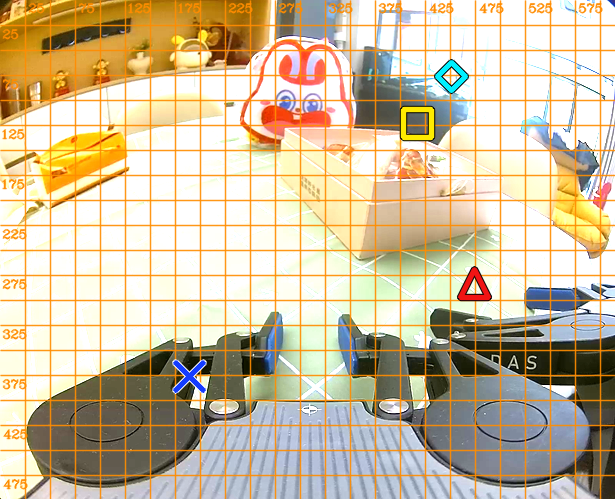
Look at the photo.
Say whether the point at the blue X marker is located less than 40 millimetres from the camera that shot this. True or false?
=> False.
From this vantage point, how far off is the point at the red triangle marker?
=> ~214 millimetres.
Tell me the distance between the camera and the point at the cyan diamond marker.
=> ~1654 millimetres.
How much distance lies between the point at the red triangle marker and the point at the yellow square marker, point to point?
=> ~2050 millimetres.
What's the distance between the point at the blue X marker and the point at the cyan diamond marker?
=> ~2358 millimetres.
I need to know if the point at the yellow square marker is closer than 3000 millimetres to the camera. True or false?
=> True.
